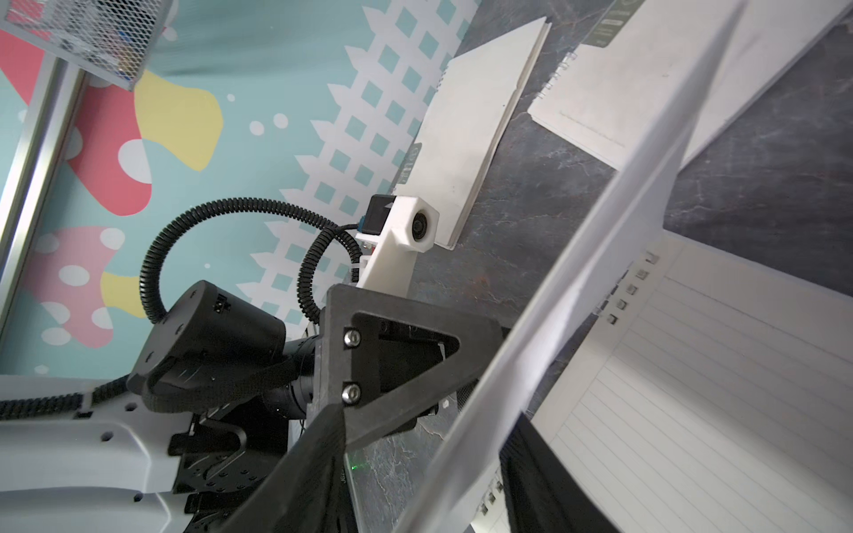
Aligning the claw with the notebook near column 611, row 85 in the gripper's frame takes 15 centimetres to the right and 10 centimetres up.
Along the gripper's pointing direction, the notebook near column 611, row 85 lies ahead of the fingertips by 22 centimetres.
